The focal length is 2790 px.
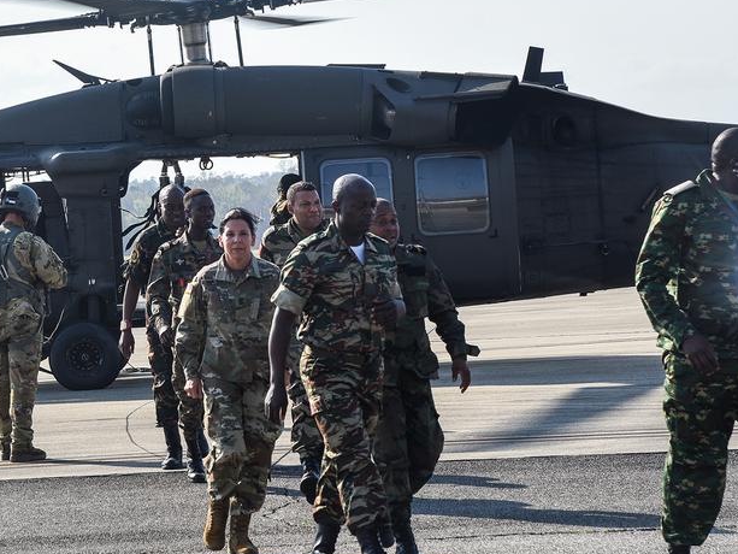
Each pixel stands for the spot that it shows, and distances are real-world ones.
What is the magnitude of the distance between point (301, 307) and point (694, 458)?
6.75ft

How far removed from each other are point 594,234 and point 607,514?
15.0 meters

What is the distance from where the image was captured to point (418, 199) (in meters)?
30.4

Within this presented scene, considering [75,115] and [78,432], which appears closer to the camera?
[78,432]

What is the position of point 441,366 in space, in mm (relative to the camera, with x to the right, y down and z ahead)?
(857, 1065, 33186)

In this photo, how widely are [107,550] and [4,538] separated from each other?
1.11m

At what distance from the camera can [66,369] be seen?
99.4ft

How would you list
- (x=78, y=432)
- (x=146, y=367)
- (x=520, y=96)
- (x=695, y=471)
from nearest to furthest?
1. (x=695, y=471)
2. (x=78, y=432)
3. (x=520, y=96)
4. (x=146, y=367)

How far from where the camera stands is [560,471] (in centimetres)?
1822

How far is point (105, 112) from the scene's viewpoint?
3102 cm

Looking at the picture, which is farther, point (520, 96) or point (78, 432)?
point (520, 96)

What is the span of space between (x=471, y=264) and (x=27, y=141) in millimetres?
5206

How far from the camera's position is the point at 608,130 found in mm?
30184

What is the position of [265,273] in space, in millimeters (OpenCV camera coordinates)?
(-560, -16, 15101)

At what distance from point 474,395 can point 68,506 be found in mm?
8988

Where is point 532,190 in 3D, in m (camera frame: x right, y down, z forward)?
(1.76, -0.93, 30.11)

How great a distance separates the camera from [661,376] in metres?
27.3

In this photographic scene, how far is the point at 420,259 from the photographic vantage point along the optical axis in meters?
14.7

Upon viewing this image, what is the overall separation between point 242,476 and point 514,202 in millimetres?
15751

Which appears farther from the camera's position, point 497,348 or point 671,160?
point 497,348

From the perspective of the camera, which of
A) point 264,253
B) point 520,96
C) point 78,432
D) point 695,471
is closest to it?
point 695,471

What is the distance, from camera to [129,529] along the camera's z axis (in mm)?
16134

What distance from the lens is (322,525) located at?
1339cm
